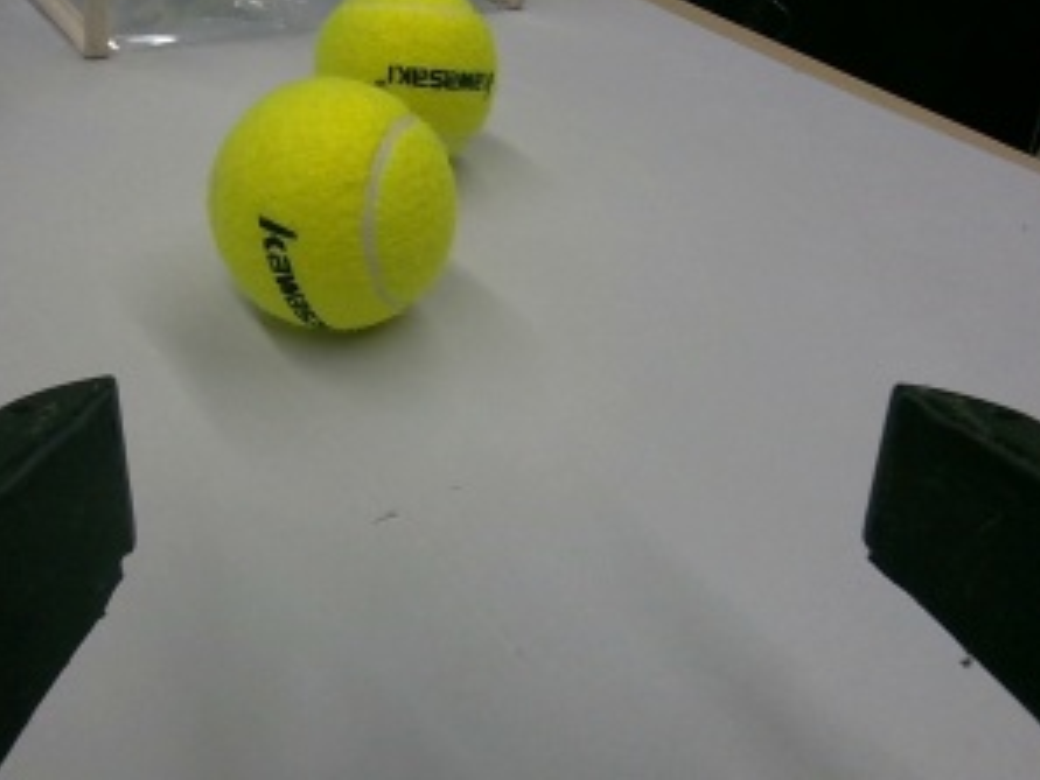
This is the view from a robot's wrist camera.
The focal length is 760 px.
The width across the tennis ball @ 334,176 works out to 61 millimeters.
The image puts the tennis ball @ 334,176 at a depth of 176 millimeters.
